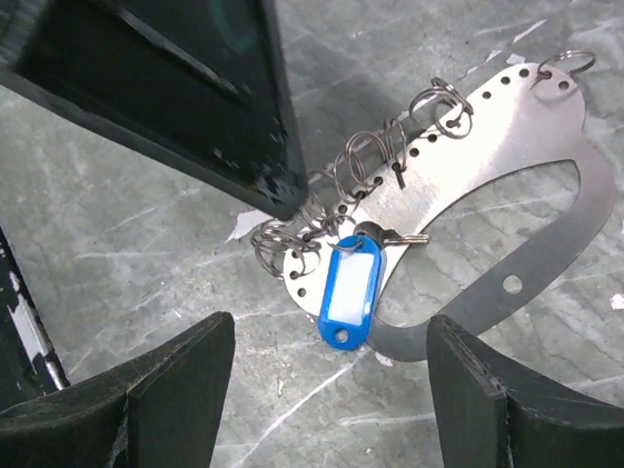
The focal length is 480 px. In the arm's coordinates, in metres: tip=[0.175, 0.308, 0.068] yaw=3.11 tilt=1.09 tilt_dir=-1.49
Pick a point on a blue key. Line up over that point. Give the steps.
Blue key: at (355, 275)
Spot straight below the gripper: (363, 336)
Error right in the picture ≈ -0.003 m
Error up in the picture ≈ 0.026 m
Picture right, in the arm's axes = (cos(yaw), sin(yaw)) = (cos(3.11), sin(3.11)) = (-1.000, 0.032)
Picture up, in the arm's axes = (-sin(yaw), cos(yaw)) = (-0.032, -1.000)
Move = error right · picture right + error up · picture up = -0.003 · (-1.000, 0.032) + 0.026 · (-0.032, -1.000) = (0.002, -0.026) m
Target = tip + move = (0.175, 0.308) + (0.002, -0.026) = (0.177, 0.282) m
Length of the move = √(0.002² + (-0.026)²) = 0.026 m
Lined up before moving (within 0.02 m)? 0.026 ≥ 0.02, so no
